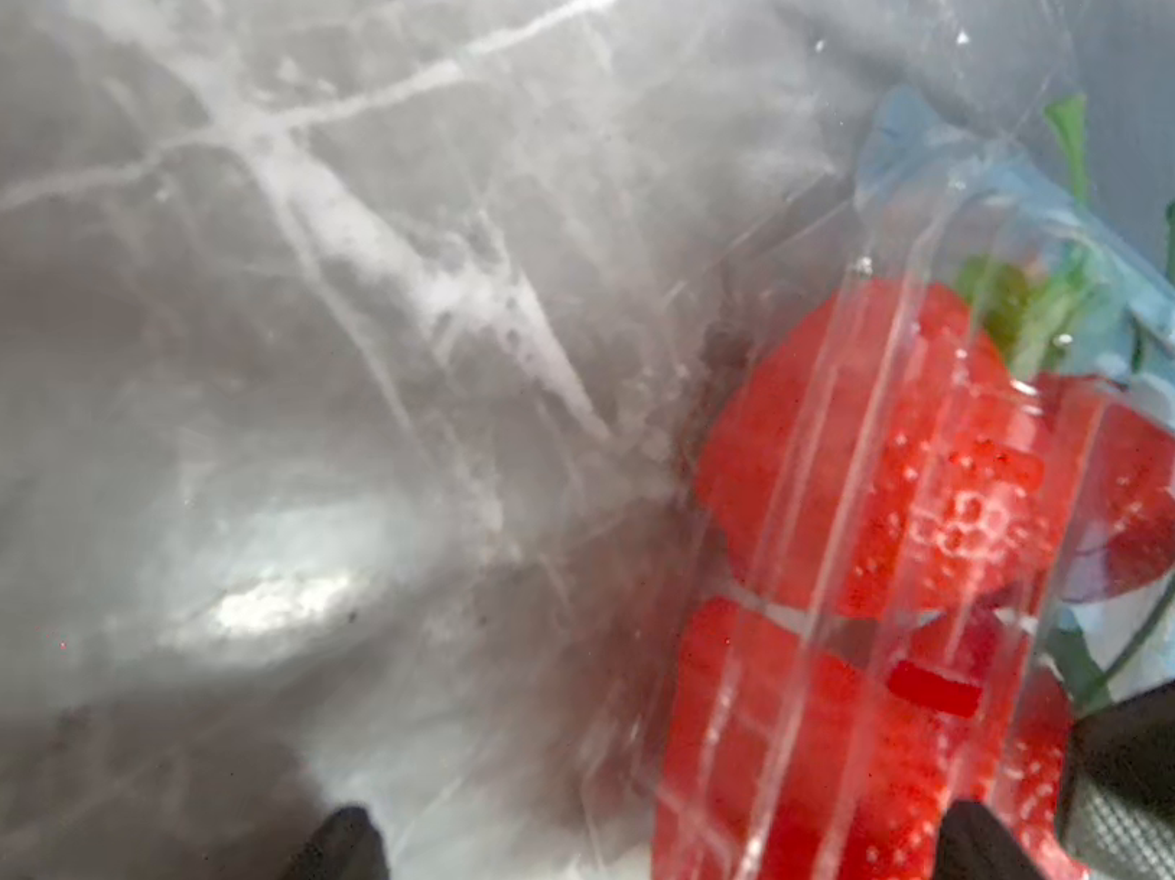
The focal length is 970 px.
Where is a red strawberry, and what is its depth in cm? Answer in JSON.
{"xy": [947, 518], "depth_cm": 11.6}
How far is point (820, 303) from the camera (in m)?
0.139
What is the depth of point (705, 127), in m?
0.119
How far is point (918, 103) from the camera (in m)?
0.148
